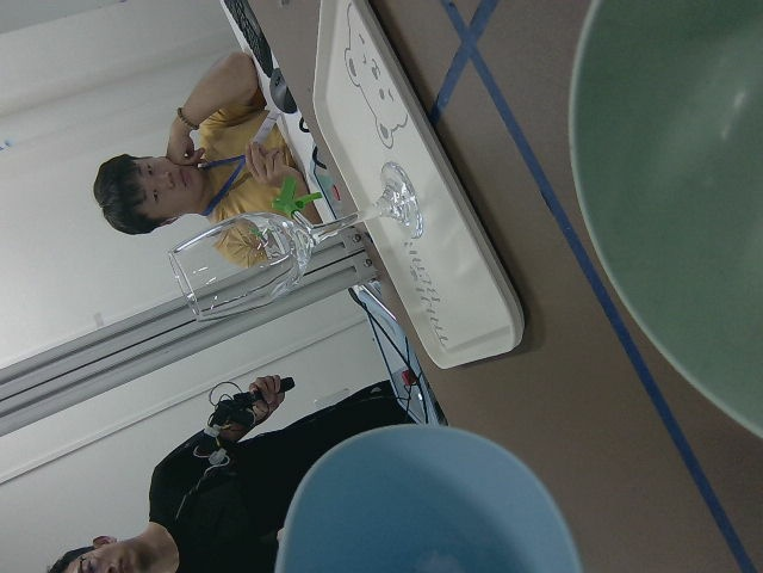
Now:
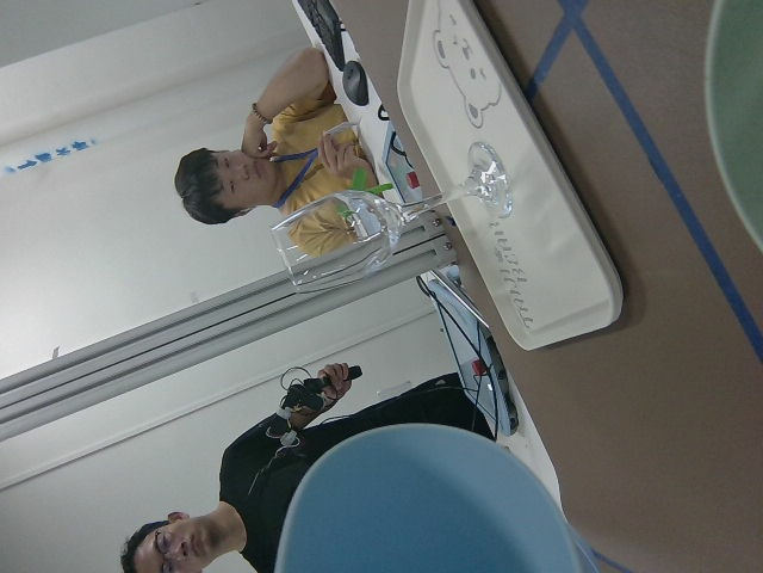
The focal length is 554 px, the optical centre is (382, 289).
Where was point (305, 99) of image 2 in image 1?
[234, 105]
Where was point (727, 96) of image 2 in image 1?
[588, 145]
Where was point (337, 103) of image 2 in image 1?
[267, 109]
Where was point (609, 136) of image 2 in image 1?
[505, 166]
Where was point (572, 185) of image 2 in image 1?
[476, 211]
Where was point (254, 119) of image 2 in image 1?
[180, 125]
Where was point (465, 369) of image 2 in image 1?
[396, 378]
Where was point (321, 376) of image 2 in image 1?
[252, 390]
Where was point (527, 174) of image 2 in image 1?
[435, 197]
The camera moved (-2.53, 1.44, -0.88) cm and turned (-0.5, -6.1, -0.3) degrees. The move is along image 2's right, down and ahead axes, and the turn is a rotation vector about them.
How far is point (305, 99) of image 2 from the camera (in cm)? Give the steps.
Same point in image 1: (234, 105)
Lens distortion: small
With the camera's turn undone = (234, 105) rotated by (0.5, 6.1, 0.3) degrees = (296, 103)
Shift in x = 296 - 305 = -9 px, too small to triangulate
Depth by eye ≈ 150.6 cm
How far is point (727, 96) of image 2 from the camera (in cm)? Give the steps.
Same point in image 1: (588, 145)
Lens distortion: small
With the camera's turn undone = (588, 145) rotated by (0.5, 6.1, 0.3) degrees = (660, 134)
Shift in x = 660 - 727 = -67 px
Pixels from centre = 660 - 382 = 278 px
Depth = (focal length · move right - pixels from centre · move ahead) / shift = (554 · (-2.53) - 278 · (-0.88)) / (-67) = (-1401.62 - (-244.64)) / (-67) = -1156.98 / (-67) = 17.3 cm
